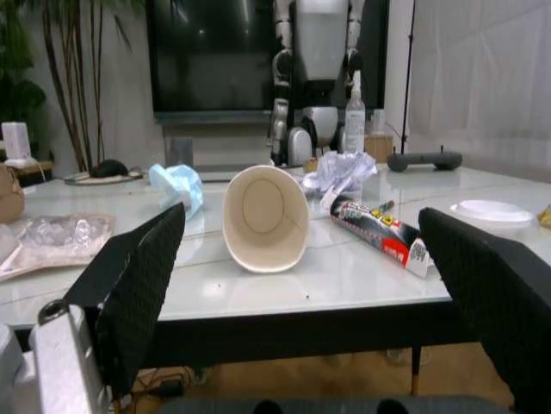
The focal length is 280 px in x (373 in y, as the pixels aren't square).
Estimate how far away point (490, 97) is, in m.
1.415
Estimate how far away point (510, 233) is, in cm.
36.2
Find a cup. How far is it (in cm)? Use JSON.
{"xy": [263, 218], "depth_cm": 38.8}
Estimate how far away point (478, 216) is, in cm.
38.7
